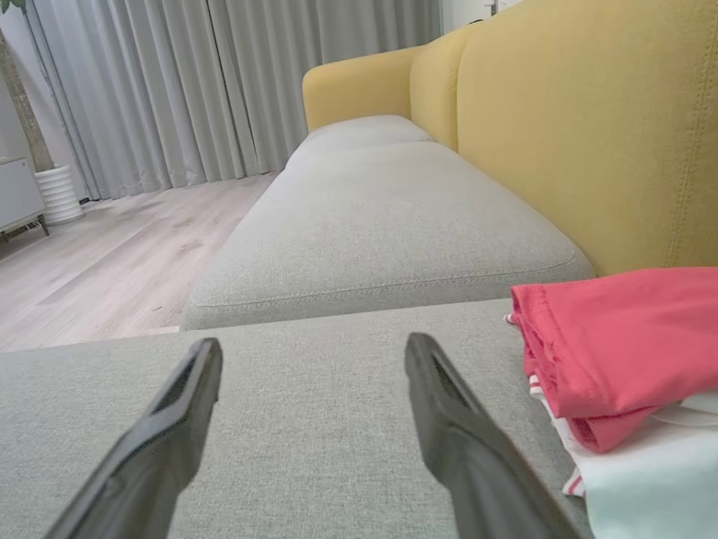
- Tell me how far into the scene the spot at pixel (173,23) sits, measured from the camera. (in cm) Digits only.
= 327.3
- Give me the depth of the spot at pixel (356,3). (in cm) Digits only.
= 329.1
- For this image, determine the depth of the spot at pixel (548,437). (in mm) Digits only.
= 240
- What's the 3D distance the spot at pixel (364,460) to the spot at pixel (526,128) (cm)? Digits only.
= 79.6
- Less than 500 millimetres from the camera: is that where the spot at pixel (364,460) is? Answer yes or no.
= Yes.
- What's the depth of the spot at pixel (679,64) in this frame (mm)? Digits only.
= 480
